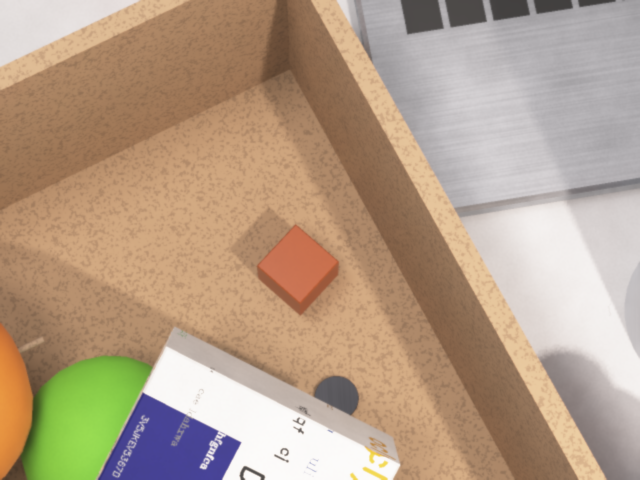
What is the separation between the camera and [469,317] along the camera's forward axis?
0.588 m

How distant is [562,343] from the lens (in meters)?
0.676

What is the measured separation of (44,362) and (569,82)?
0.252 meters

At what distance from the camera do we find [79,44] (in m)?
0.582

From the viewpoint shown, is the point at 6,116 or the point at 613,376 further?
the point at 613,376

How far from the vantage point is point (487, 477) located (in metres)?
0.659

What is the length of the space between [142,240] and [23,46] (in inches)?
4.11

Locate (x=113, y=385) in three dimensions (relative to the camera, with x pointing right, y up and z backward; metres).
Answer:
(-0.077, -0.054, -0.601)

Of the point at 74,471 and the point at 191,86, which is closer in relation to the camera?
the point at 74,471

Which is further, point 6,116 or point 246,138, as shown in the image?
point 246,138

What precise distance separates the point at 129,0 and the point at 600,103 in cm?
21.1

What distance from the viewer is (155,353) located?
0.672 meters

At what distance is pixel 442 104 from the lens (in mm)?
691

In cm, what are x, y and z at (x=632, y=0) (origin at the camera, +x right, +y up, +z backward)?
(13.6, 10.4, -70.3)

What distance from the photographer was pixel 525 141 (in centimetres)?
68.7

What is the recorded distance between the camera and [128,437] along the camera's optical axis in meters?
0.546

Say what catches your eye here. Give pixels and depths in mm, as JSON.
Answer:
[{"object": "cube", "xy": [298, 269], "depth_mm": 657}]

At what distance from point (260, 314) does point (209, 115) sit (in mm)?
91
